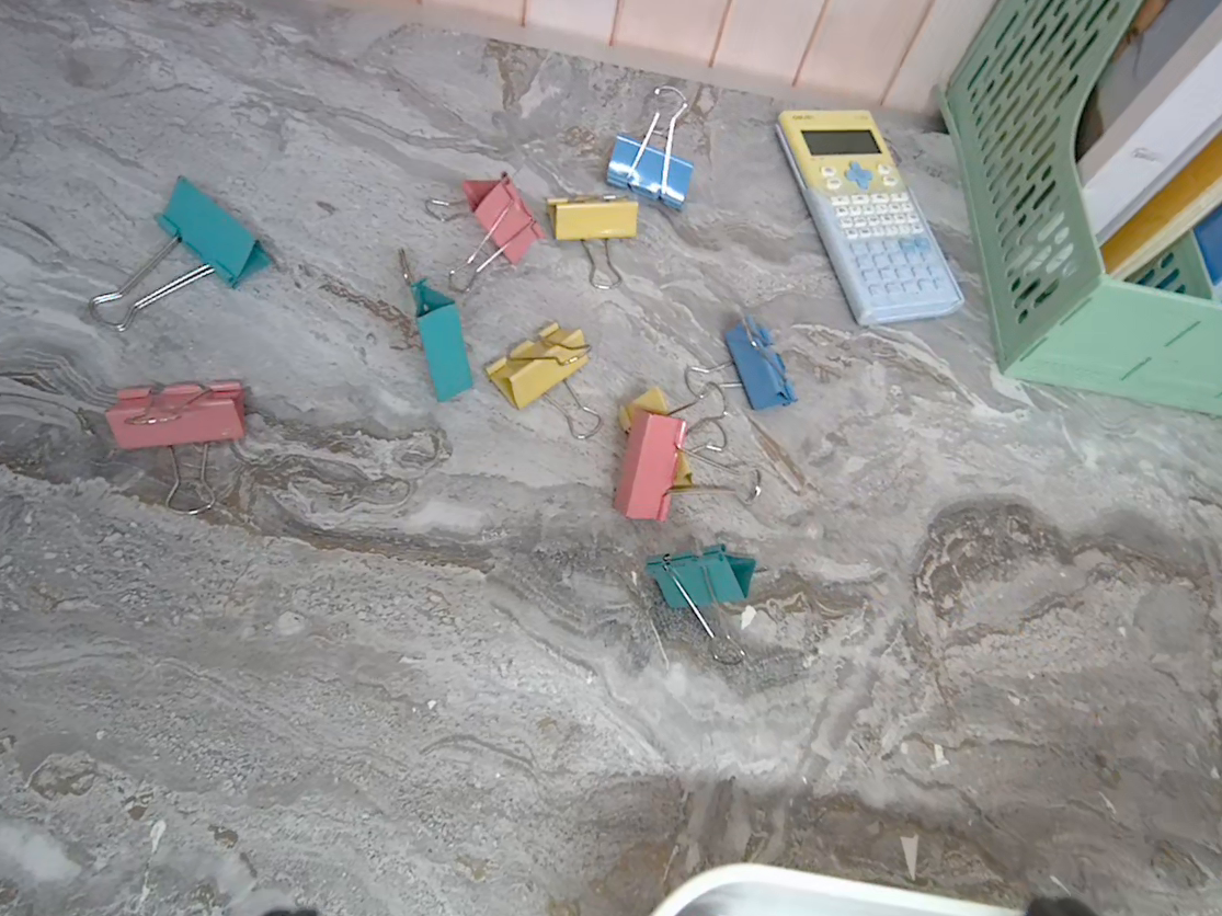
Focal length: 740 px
If the calculator is to end up where the teal binder clip located at (437,312) is now, must it go left or right in the camera view? Answer: left
Would a gripper entering from the left border of the photo reach the calculator sooner than one entering from the right border? Answer: no
To make the blue clip located at (758,367) bump the teal binder clip located at (437,312) by a sideways shove, should the shove go rightward or leftward, as the camera sees it? Answer: leftward
